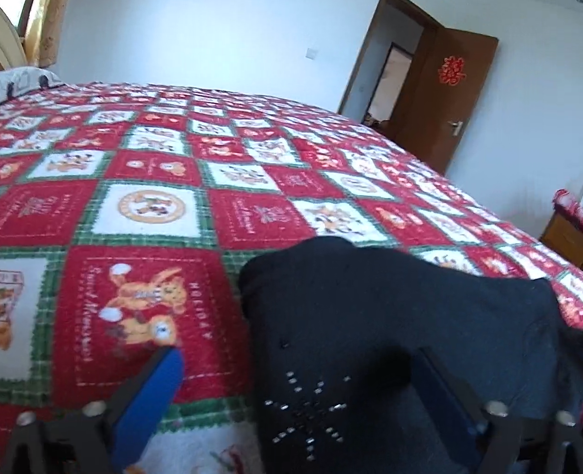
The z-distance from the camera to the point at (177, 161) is 29.2 centimeters.
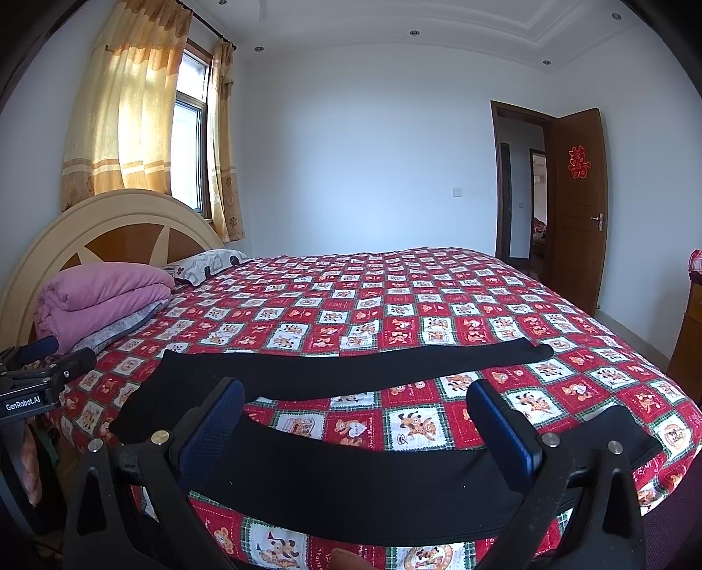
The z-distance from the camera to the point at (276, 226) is 252.2 centimeters.
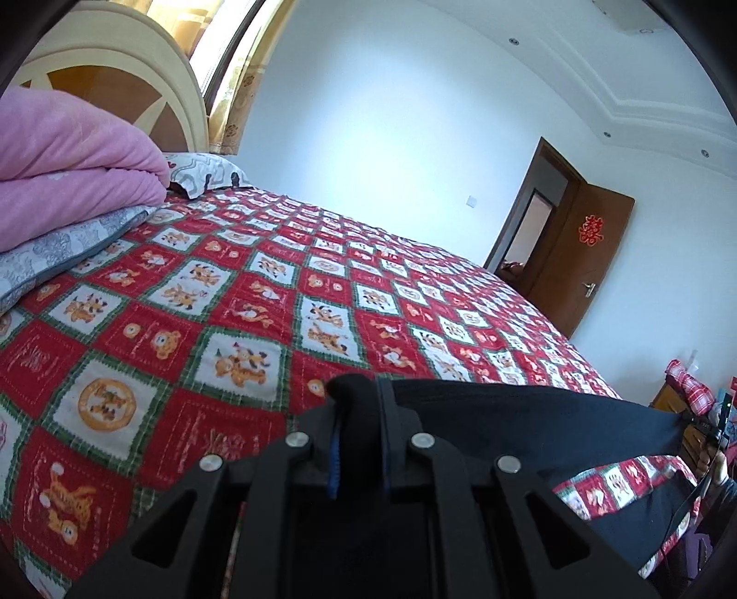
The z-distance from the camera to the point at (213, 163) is 77.1 centimeters.
